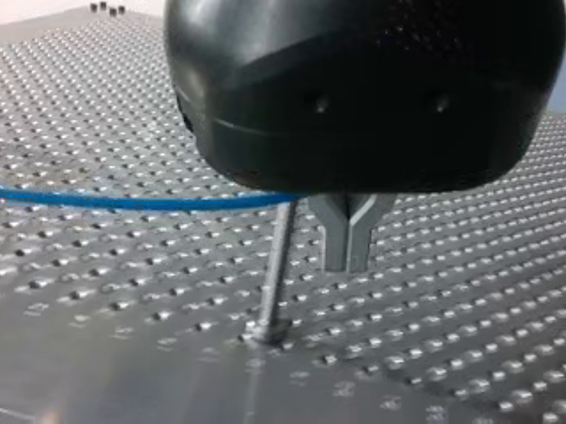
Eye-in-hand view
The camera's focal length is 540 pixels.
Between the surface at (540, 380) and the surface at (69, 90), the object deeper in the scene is the surface at (69, 90).
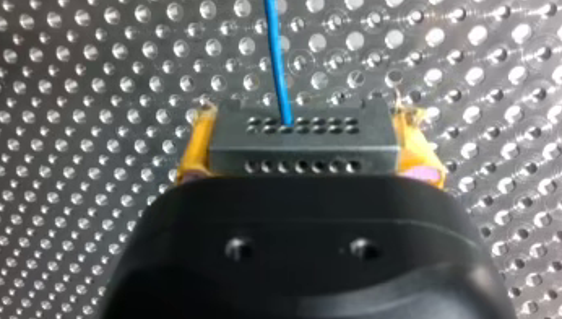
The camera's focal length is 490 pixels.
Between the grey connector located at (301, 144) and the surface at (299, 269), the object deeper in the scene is the grey connector located at (301, 144).
